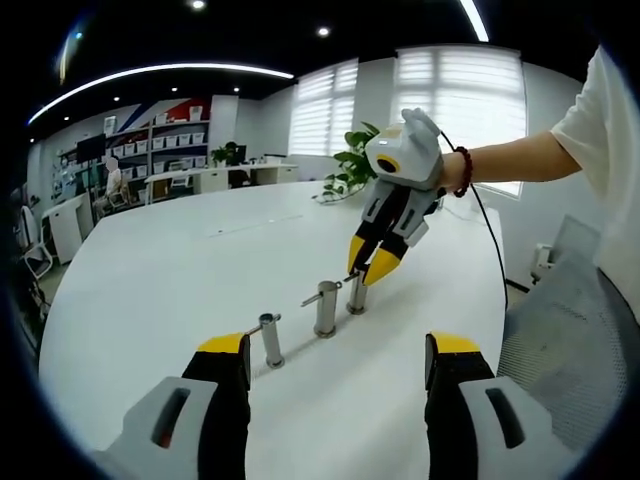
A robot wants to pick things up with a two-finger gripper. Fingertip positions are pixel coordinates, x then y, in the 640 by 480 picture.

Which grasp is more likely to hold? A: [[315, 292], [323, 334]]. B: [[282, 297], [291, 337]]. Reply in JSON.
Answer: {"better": "A", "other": "slips"}

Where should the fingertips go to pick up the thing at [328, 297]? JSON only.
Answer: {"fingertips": [[309, 293], [339, 329]]}

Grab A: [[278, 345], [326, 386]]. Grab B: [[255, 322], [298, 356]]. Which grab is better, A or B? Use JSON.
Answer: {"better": "B", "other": "finger_hits_object"}

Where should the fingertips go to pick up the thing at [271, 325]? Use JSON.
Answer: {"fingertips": [[250, 324], [289, 364]]}

